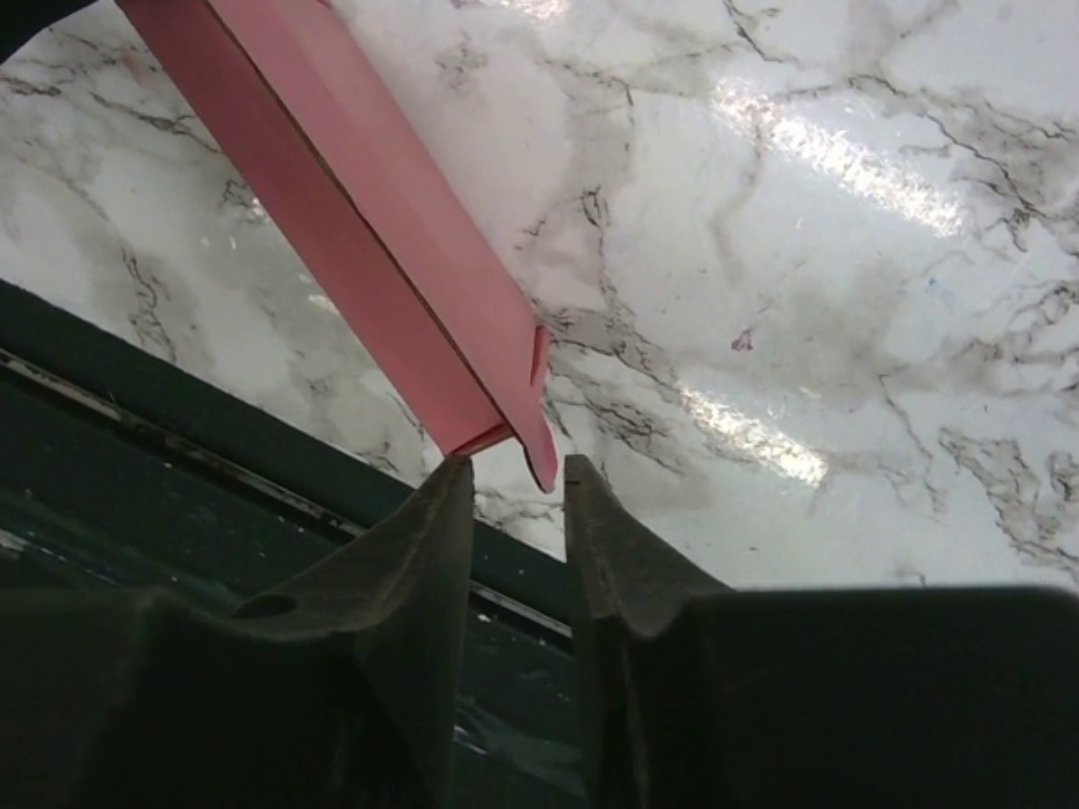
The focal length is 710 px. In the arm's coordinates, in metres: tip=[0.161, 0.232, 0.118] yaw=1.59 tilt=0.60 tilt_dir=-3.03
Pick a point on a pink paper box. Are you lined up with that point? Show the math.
Pink paper box: pixel (257, 49)
Spot straight below the gripper: (528, 423)
Offset right in the picture ≈ -0.052 m
Offset up in the picture ≈ 0.085 m
Picture right, in the arm's axes = (cos(yaw), sin(yaw)) = (cos(1.59), sin(1.59)) = (-0.019, 1.000)
Picture up, in the arm's axes = (-sin(yaw), cos(yaw)) = (-1.000, -0.019)
Move = offset right × picture right + offset up × picture up = -0.052 × (-0.019, 1.000) + 0.085 × (-1.000, -0.019) = (-0.084, -0.054) m
Target = tip + move = (0.161, 0.232) + (-0.084, -0.054) = (0.077, 0.178) m
Distance to move = √((-0.084)² + (-0.054)²) = 0.100 m
Lined up (within 0.02 m)? 0.100 ≥ 0.02, so no
